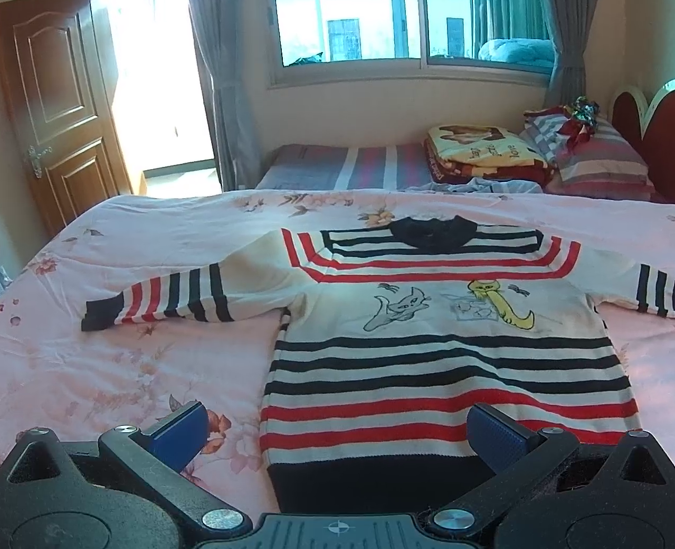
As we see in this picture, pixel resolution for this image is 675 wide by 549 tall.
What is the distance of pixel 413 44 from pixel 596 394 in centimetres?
222.7

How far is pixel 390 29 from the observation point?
1990mm

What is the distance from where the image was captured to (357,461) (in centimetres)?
34.1

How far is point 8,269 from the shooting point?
5.310ft

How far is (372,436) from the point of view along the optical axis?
0.361 meters

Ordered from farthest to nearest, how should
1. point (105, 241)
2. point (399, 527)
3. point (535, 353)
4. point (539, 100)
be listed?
point (539, 100) → point (105, 241) → point (535, 353) → point (399, 527)

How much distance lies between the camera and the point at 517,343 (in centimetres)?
44.6

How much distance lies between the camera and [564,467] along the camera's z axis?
75 millimetres

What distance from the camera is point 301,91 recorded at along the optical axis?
2.061 meters

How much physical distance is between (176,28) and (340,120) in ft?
7.382

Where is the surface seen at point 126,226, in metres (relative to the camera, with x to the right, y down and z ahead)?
(-0.486, -0.120, 0.816)

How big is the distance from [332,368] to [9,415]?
0.469 m

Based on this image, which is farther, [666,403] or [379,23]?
[379,23]

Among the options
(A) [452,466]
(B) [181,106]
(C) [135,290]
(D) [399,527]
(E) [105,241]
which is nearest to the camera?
(D) [399,527]

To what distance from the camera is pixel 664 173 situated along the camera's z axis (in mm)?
1330

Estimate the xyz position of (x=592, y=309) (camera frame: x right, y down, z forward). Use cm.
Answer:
(36.3, 4.2, 47.5)

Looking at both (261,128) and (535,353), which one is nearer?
(535,353)

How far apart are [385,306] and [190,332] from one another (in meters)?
0.272

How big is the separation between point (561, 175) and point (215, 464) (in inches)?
64.75

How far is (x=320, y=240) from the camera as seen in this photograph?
67.7 cm

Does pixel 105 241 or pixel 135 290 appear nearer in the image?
pixel 135 290

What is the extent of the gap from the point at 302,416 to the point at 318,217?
1.517ft

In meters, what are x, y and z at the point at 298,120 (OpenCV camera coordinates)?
(-0.220, -0.890, 2.146)
